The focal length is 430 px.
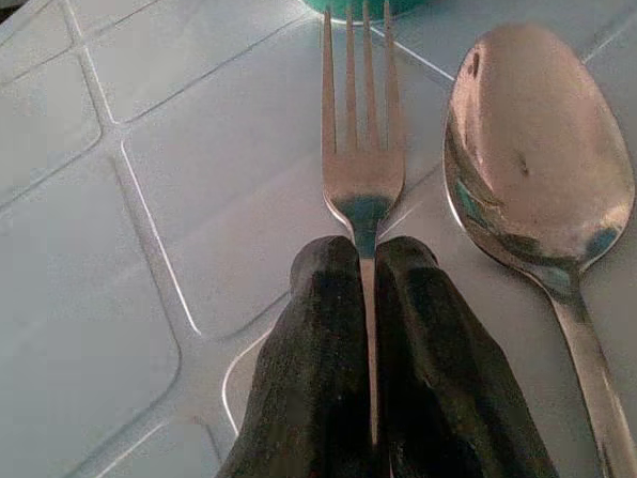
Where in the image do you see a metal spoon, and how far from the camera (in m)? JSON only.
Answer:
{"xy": [540, 160], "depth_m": 0.102}

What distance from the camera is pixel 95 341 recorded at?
0.11 meters

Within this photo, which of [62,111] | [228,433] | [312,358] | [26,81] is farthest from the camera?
[26,81]

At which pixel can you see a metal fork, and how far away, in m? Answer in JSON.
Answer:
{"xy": [360, 160], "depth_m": 0.123}

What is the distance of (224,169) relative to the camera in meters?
0.14

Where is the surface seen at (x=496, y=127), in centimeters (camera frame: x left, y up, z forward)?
(-4.4, 2.8, 10.6)

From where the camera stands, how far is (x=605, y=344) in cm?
8.4

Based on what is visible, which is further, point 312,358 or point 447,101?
point 447,101

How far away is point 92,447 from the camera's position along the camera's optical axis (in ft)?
0.31

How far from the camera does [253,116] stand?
0.15 m

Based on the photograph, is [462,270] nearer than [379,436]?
No

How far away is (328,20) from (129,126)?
3.31 inches

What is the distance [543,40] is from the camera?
0.12 meters

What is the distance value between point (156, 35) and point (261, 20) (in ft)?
0.18

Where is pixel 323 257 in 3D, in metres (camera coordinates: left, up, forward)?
(-0.001, -0.004, 0.095)

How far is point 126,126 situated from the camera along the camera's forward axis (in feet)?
0.54

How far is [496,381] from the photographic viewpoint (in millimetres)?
62

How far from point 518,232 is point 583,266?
1.5cm

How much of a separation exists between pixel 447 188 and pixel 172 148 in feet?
0.31
